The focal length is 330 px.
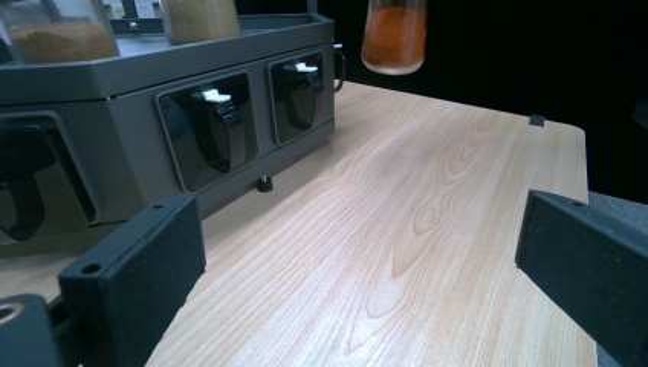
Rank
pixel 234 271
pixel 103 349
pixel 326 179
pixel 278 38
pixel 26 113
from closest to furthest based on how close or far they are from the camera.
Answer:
pixel 103 349
pixel 26 113
pixel 234 271
pixel 278 38
pixel 326 179

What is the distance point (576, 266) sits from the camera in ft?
0.25

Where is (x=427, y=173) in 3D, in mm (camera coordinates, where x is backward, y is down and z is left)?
(-361, -12, -111)

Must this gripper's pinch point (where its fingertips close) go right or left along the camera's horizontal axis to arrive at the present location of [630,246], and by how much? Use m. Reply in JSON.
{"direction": "right", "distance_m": 0.051}

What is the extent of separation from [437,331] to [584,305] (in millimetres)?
122

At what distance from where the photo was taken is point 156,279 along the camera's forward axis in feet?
0.23

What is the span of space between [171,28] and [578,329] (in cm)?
34.2

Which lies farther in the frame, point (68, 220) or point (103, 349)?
point (68, 220)

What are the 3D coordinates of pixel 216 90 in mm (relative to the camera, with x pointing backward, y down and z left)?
(-230, -65, 75)

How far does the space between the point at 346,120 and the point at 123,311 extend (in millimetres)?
469

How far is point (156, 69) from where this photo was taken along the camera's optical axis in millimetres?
194

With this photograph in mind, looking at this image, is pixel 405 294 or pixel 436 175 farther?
pixel 436 175

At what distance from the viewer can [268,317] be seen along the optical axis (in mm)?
189

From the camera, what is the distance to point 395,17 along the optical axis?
13.00 inches

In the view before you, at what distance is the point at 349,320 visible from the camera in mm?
189

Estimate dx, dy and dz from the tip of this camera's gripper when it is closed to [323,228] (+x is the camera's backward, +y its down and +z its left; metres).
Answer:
(-0.153, 0.028, 0.010)

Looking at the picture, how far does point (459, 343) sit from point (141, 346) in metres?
0.16

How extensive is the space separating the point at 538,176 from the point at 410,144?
5.87 inches

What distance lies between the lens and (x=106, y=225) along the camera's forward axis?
215 mm

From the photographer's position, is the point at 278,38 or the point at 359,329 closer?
the point at 359,329

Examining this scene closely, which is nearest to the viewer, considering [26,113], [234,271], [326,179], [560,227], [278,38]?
[560,227]

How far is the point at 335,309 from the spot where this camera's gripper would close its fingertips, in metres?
0.11

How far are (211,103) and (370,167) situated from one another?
199 millimetres

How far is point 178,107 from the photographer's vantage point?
0.697 feet

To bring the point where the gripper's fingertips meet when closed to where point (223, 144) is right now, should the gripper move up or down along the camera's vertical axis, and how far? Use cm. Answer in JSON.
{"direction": "up", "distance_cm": 3.6}

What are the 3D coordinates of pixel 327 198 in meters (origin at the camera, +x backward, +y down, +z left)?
(-0.308, 0.012, -0.003)

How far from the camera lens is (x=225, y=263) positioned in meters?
0.23
